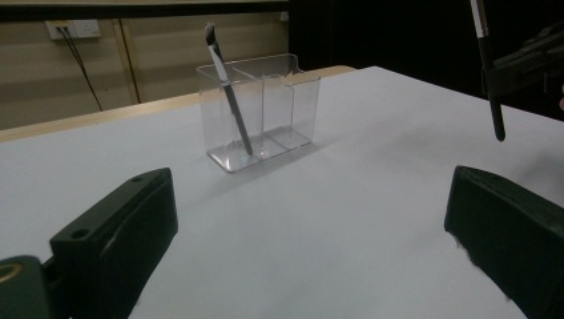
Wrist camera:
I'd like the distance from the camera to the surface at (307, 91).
326 millimetres.

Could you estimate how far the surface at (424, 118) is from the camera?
459 millimetres.

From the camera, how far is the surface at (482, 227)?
76 millimetres.

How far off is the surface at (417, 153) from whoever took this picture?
367 millimetres.

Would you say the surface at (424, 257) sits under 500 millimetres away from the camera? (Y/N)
Y.

